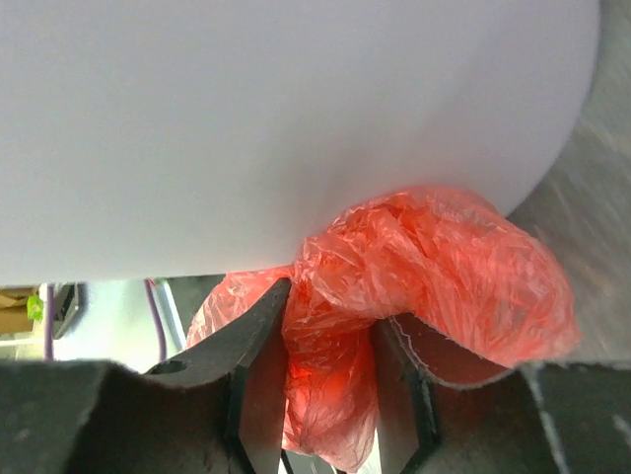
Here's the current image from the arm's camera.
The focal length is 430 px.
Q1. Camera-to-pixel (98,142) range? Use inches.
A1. 3.7

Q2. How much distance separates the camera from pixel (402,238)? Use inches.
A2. 5.0

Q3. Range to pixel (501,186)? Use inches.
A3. 6.5

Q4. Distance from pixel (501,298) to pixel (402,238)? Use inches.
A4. 1.4

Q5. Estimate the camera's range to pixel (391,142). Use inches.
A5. 5.3

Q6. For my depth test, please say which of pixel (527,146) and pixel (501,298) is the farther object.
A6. pixel (527,146)

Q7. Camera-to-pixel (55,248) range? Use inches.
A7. 4.2

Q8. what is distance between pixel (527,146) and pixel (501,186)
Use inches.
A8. 0.7

